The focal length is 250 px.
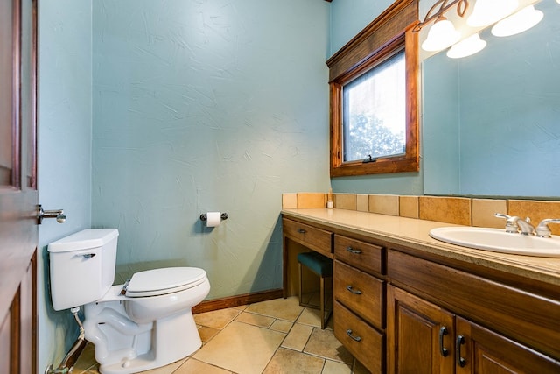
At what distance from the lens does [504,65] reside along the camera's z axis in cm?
115

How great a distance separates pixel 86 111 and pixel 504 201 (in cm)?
237

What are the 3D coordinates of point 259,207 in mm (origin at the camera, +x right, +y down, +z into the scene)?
(-176, 172, 2105)

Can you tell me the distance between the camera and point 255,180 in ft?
6.84

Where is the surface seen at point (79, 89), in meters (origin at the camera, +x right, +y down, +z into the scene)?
(-1.19, -0.58, 1.46)

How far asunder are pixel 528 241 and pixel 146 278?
1.83 m

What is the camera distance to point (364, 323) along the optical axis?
47.4 inches

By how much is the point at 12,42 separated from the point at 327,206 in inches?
83.1

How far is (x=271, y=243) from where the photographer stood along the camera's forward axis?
215 cm

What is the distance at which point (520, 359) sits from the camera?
652mm

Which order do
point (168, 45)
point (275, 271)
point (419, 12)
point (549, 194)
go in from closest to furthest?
point (549, 194) → point (419, 12) → point (168, 45) → point (275, 271)

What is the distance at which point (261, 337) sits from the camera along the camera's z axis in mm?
1598

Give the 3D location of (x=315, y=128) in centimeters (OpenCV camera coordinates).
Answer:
(33, -55, 230)

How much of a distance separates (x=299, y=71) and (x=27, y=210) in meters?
2.17

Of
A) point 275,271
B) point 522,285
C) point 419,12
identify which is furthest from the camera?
point 275,271

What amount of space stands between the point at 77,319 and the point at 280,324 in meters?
1.19

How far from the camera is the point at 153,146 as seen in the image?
1.80 meters

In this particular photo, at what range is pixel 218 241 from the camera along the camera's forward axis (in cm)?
197

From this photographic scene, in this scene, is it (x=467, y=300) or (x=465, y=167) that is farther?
(x=465, y=167)

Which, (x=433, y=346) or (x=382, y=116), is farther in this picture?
(x=382, y=116)

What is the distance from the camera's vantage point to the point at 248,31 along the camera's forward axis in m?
2.06

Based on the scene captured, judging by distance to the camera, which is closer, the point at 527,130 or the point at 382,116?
the point at 527,130

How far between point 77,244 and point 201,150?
99 centimetres
